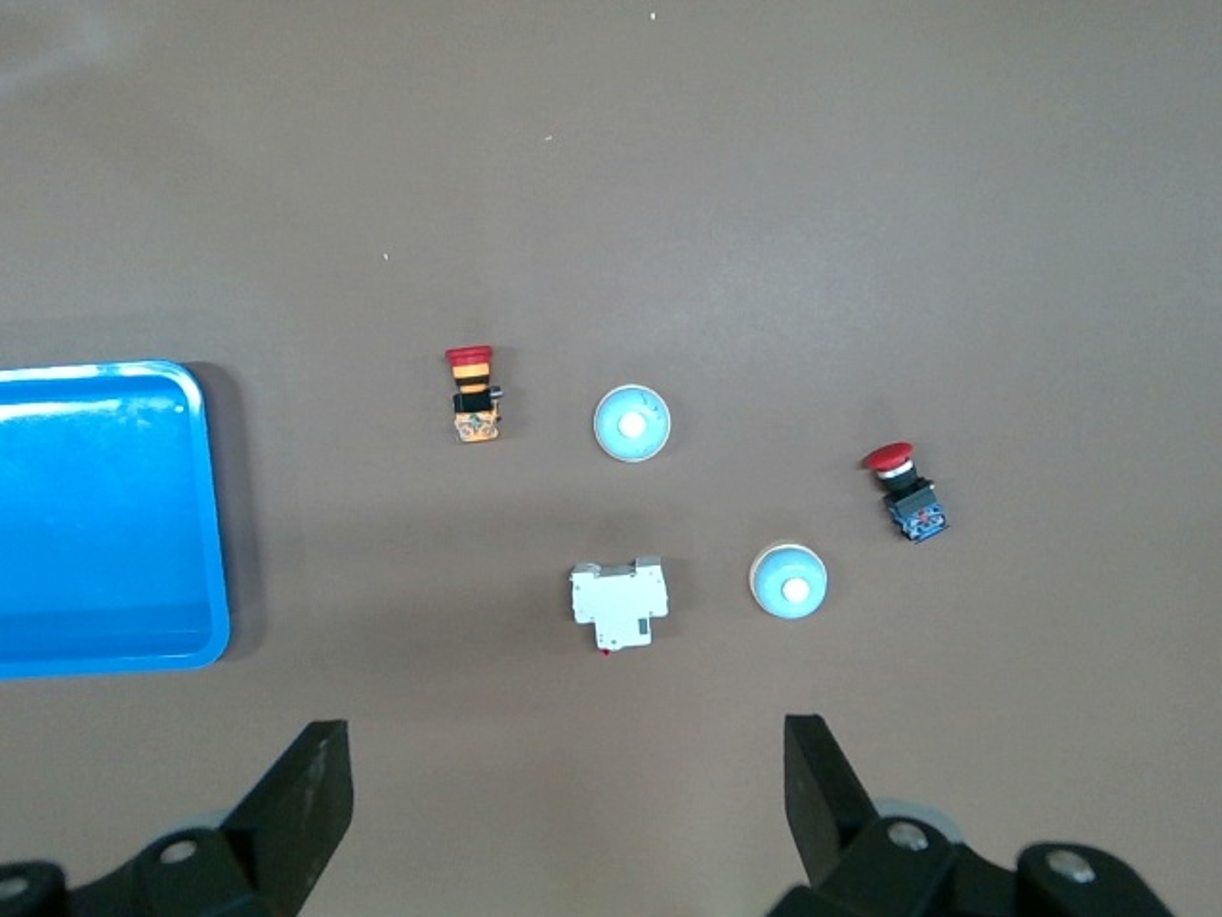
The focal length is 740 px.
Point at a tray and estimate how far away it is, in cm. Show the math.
Pixel: (111, 574)
Edges: (101, 365), (115, 670)
Size in the image = √((115 − 101)² + (670 − 365)²) = 305 px
True size ≈ 26.2 cm
Depth = focal length × true size / size in the image = 740 × 26.2 / 305 = 63.6 cm
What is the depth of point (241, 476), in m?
0.641
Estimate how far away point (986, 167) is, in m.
0.598
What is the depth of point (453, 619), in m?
0.651
